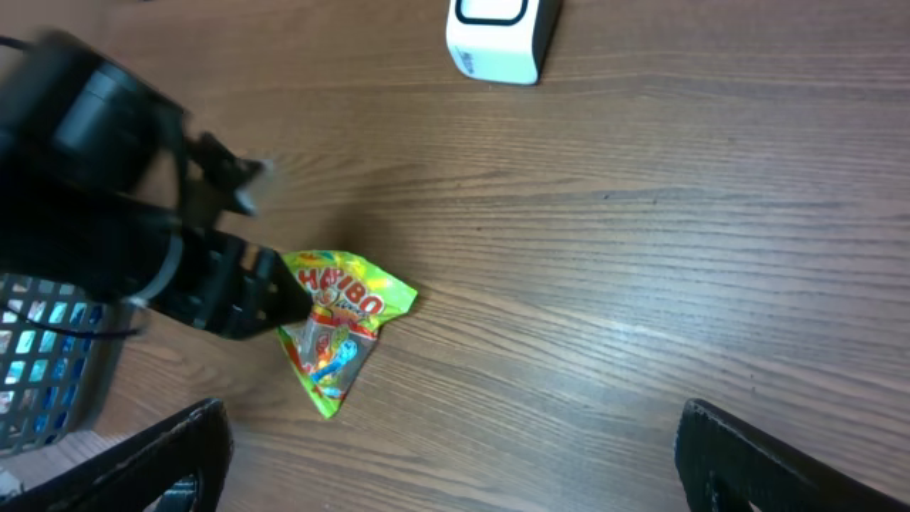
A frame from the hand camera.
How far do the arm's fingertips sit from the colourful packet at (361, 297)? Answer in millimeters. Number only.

371

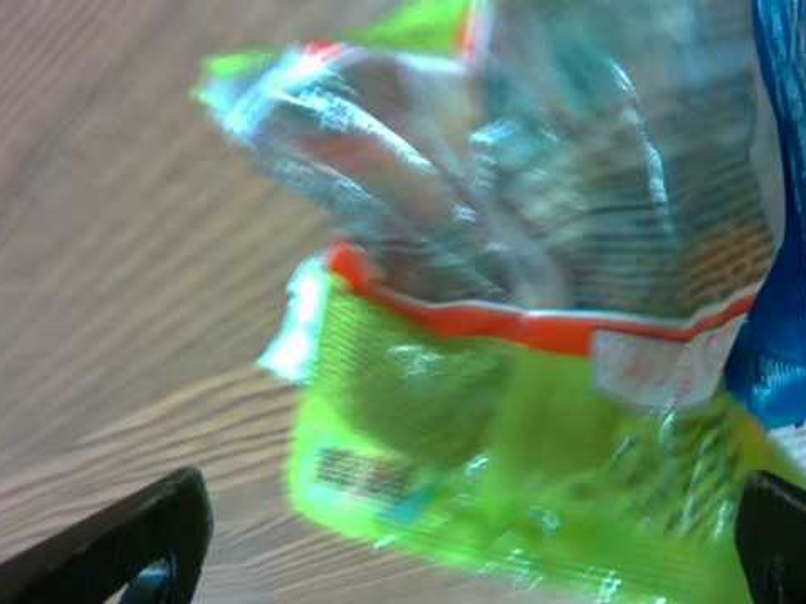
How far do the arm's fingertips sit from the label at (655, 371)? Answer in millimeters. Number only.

61

